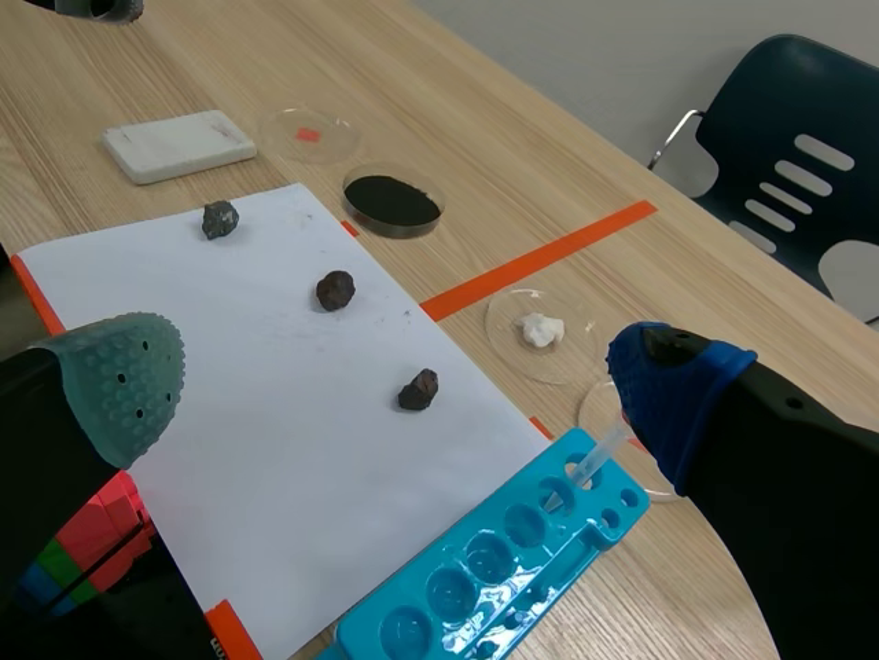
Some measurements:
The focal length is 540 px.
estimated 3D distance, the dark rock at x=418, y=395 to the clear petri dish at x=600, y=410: 5in.
